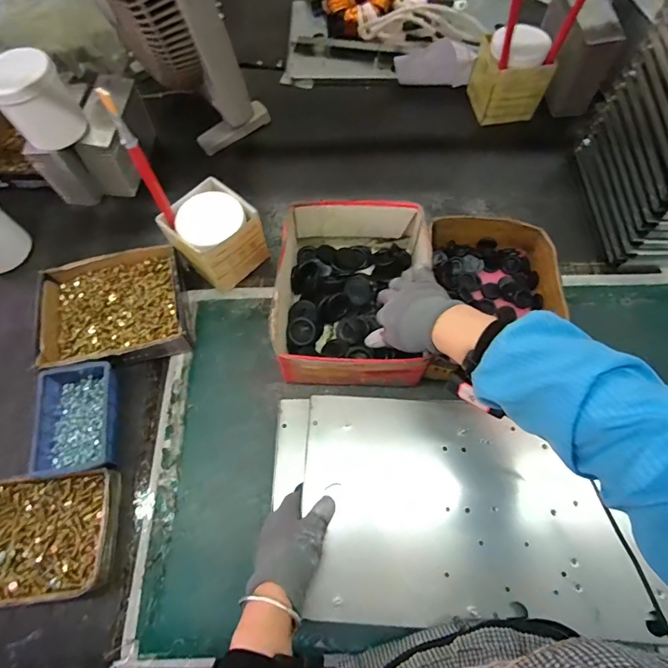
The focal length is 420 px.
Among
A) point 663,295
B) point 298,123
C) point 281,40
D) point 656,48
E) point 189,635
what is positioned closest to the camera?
point 189,635

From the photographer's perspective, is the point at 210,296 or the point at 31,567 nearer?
the point at 31,567

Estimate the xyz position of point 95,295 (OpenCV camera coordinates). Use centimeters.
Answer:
(-37.5, -6.0, 66.1)

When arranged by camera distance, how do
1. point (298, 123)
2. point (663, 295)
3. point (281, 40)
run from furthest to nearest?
point (281, 40) → point (298, 123) → point (663, 295)

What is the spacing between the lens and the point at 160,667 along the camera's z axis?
1.572 ft

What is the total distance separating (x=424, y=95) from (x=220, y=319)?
61.1 cm

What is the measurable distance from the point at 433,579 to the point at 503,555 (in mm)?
88

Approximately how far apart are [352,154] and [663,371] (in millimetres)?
625

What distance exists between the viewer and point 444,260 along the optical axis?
2.133ft

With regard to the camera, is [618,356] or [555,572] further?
[555,572]

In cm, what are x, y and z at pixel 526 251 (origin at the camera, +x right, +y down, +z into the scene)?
(30.8, -13.3, 67.2)

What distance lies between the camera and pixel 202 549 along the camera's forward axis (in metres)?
0.532

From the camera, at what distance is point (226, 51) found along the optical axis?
655 millimetres

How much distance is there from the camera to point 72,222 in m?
0.748

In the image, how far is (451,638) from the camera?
0.411 metres

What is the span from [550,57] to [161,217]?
70.2cm

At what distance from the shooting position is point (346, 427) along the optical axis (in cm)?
56.8

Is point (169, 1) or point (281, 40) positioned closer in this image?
point (169, 1)

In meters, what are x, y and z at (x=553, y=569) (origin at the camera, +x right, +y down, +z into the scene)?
(0.257, 0.276, 0.493)

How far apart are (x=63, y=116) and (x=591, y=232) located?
0.855 metres

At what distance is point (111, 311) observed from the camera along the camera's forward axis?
0.658 metres

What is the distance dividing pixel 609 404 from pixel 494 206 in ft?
1.761

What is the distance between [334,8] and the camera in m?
0.853
